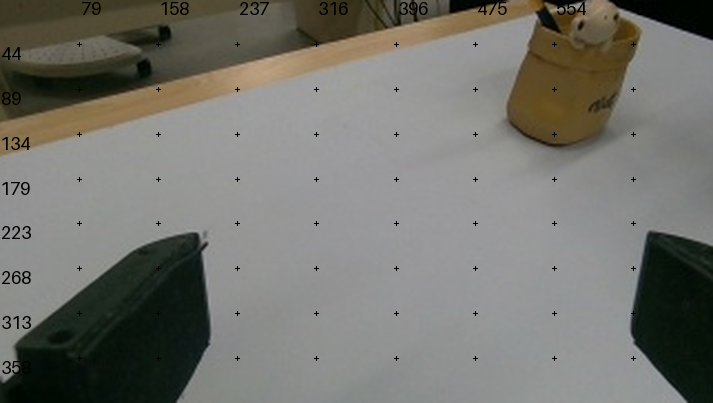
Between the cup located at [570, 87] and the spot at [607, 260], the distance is 12.9 centimetres.
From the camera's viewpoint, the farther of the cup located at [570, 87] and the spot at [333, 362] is the cup located at [570, 87].
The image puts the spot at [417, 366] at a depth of 21.5 centimetres.
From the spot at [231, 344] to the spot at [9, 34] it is 129.3 centimetres.
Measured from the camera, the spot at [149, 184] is 32.0 centimetres away.
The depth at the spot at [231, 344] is 22.5 centimetres.
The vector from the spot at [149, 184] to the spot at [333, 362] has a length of 18.2 centimetres.
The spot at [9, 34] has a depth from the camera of 116.8 centimetres.
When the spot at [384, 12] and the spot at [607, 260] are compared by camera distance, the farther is the spot at [384, 12].
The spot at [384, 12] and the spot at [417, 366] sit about 166.8 centimetres from each other.
